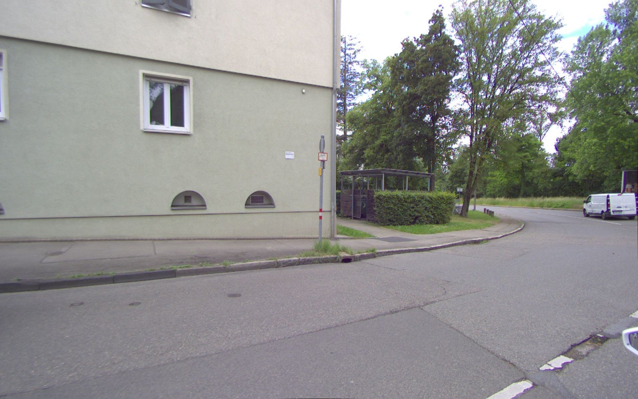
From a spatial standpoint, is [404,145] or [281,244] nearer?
[281,244]

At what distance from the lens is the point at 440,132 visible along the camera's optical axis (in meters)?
28.9

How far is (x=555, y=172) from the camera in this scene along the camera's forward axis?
5574 centimetres

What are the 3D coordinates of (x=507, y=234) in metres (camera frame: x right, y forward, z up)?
(8.39, 14.78, -1.40)

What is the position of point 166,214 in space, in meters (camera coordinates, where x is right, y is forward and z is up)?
(-4.20, 8.86, -0.33)

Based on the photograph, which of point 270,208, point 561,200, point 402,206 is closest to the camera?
point 270,208

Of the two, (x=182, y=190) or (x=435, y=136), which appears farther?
(x=435, y=136)

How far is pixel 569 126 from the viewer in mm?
36342

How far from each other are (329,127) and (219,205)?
424 centimetres

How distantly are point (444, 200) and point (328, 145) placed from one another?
10.2 meters

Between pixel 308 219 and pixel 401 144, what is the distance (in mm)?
18034

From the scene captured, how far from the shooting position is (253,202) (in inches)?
391

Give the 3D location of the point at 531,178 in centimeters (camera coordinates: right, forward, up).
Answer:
(3448, 5361, 370)

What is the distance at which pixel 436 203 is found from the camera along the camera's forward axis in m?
17.8

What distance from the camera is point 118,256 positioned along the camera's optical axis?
663cm

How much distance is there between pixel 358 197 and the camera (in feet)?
65.1

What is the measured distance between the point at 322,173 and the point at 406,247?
11.6 feet

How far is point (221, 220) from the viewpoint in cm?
950

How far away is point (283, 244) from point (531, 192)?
60.7 m

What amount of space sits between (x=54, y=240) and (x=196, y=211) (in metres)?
3.16

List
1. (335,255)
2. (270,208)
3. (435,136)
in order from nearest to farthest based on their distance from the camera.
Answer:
1. (335,255)
2. (270,208)
3. (435,136)

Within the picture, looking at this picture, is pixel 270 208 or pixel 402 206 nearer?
pixel 270 208

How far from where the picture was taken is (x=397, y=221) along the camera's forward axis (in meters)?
17.4
